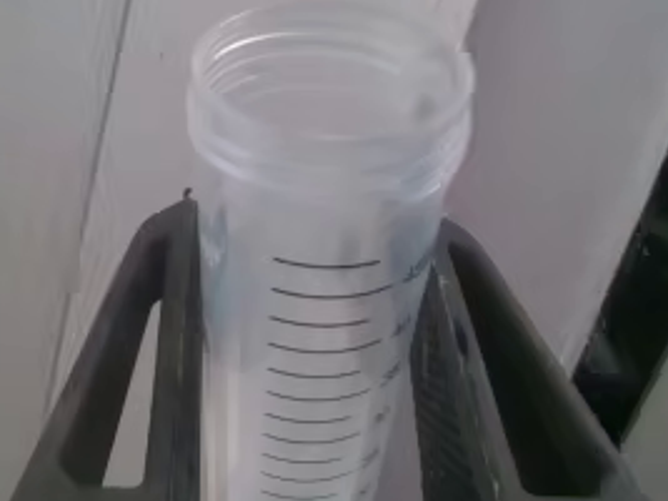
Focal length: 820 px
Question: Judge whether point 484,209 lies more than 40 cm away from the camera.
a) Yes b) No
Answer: a) Yes

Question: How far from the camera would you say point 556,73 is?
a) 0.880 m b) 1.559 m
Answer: a) 0.880 m

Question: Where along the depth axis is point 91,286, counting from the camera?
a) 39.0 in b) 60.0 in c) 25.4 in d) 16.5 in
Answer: a) 39.0 in

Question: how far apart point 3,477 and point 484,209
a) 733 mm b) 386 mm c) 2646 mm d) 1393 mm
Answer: a) 733 mm

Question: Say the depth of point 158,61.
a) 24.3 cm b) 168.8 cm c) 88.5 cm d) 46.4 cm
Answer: c) 88.5 cm

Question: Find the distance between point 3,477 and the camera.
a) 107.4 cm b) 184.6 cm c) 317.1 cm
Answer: a) 107.4 cm

